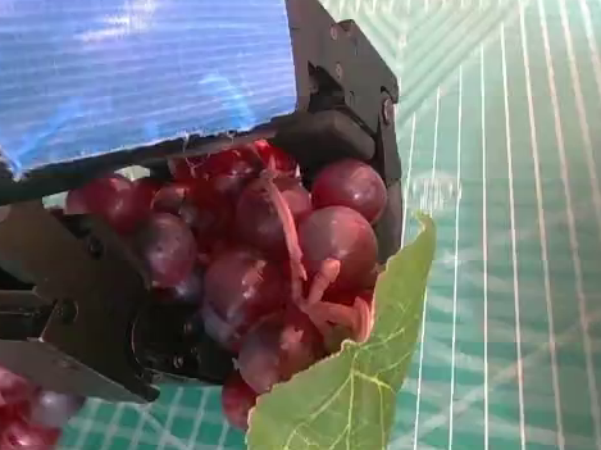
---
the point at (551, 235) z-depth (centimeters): 17.8
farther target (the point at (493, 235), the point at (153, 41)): point at (493, 235)
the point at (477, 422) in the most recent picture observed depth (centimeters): 14.2
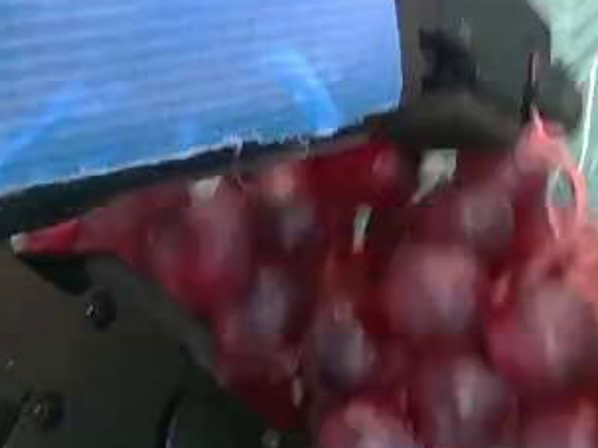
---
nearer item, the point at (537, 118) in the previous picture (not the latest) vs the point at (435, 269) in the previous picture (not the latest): point at (435, 269) in the previous picture (not the latest)
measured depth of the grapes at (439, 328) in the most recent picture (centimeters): 11.6
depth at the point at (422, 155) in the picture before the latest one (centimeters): 21.4
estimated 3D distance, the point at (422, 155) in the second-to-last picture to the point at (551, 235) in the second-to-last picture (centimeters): 6.1
